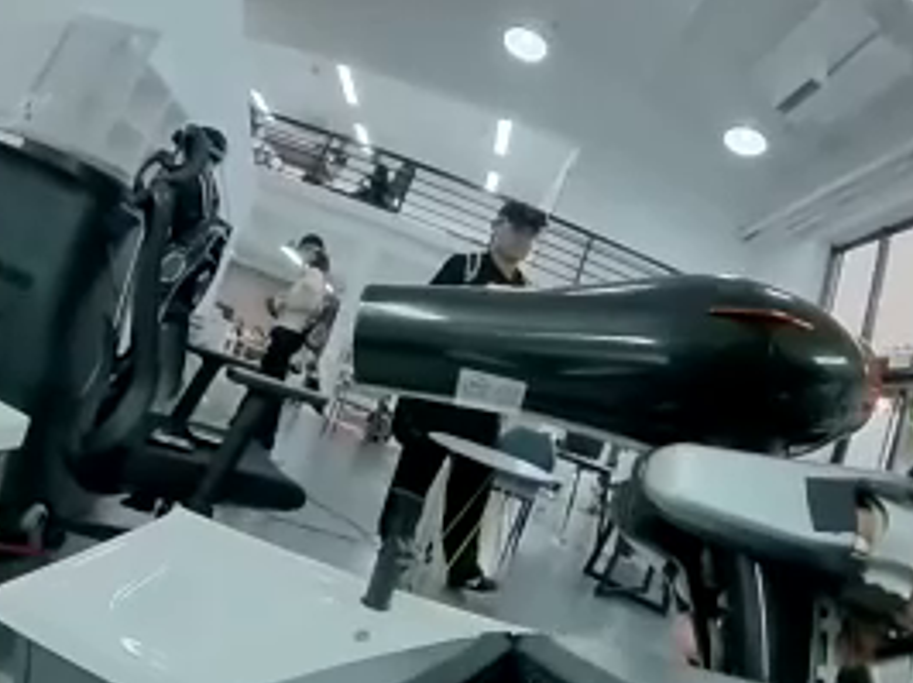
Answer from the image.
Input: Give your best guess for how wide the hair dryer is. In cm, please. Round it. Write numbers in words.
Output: six centimetres
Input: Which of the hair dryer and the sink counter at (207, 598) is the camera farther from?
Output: the sink counter
